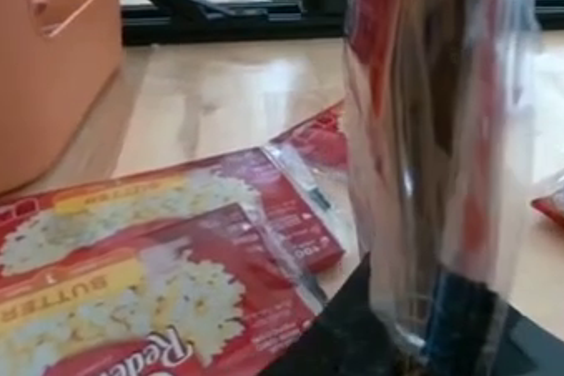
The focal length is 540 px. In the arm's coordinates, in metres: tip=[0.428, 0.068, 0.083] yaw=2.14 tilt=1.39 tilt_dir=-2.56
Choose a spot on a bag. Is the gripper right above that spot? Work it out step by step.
Bag: pixel (448, 127)
Going straight down, the gripper lands at: (393, 269)
Gap right in the picture ≈ 0.005 m
Gap up in the picture ≈ -0.020 m (as if seen from straight overhead; perspective puts the point's pixel above the landing spot)
Picture right, in the arm's axes = (cos(yaw), sin(yaw)) = (cos(2.14), sin(2.14)) = (-0.539, 0.842)
Picture up, in the arm's axes = (-sin(yaw), cos(yaw)) = (-0.842, -0.539)
Move = gap right × picture right + gap up × picture up = 0.005 × (-0.539, 0.842) + (-0.020) × (-0.842, -0.539) = (0.014, 0.015) m
New position = tip + move = (0.428, 0.068) + (0.014, 0.015) = (0.442, 0.083) m
Distance to move = √(0.014² + 0.015²) = 0.021 m
Lined up (within 0.02 m)? 0.021 ≥ 0.02, so no
